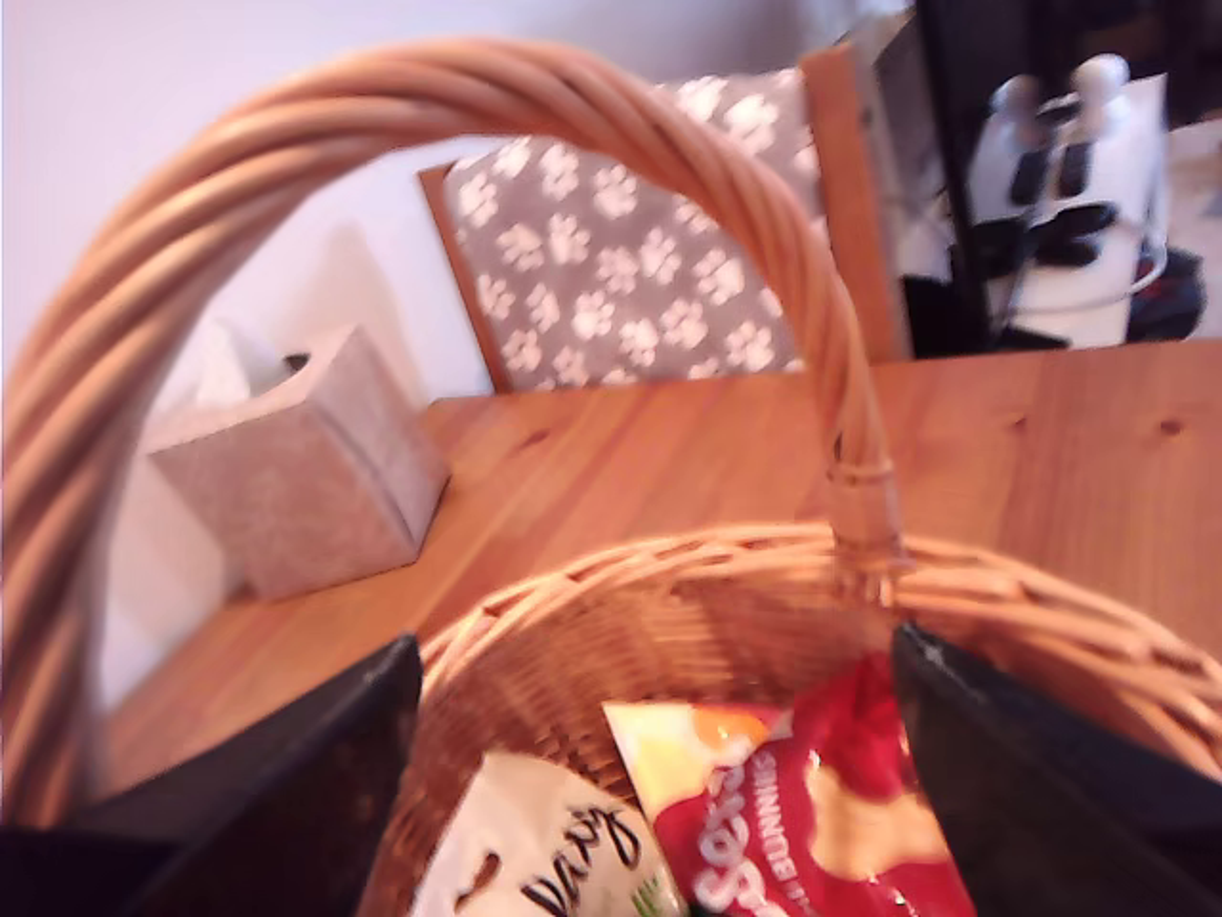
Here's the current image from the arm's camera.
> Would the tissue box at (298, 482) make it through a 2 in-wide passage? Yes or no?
No.
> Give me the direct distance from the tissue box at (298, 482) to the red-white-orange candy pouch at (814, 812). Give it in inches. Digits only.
15.2
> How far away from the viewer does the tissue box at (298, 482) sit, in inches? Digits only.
19.7
